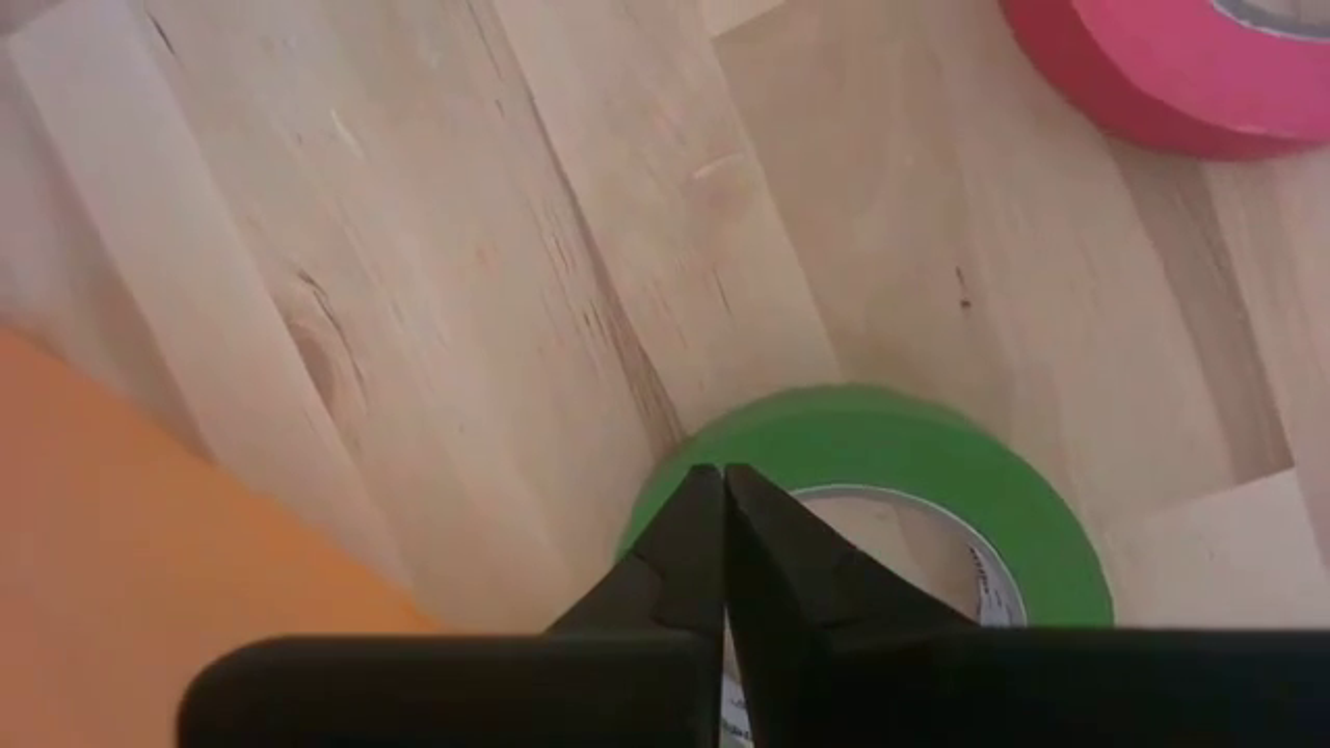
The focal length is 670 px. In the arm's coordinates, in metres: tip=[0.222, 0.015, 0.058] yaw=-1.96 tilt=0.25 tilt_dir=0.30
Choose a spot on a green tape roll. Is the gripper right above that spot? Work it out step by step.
Green tape roll: pixel (823, 437)
Going straight down, the gripper lands at: (737, 422)
Gap right in the picture ~ 0.020 m
Gap up in the picture ~ -0.001 m
Picture right, in the arm's axes = (cos(yaw), sin(yaw)) = (cos(-1.96), sin(-1.96)) = (-0.379, -0.925)
Picture up, in the arm's axes = (-sin(yaw), cos(yaw)) = (0.925, -0.379)
Move = gap right * picture right + gap up * picture up = 0.020 * (-0.379, -0.925) + (-0.001) * (0.925, -0.379) = (-0.009, -0.018) m
Goal = tip + move = (0.222, 0.015) + (-0.009, -0.018) = (0.213, -0.003) m
Length of the move = sqrt((-0.009)**2 + (-0.018)**2) = 0.02012 m
Lined up (within 0.02 m)? 0.02012 >= 0.02, so no
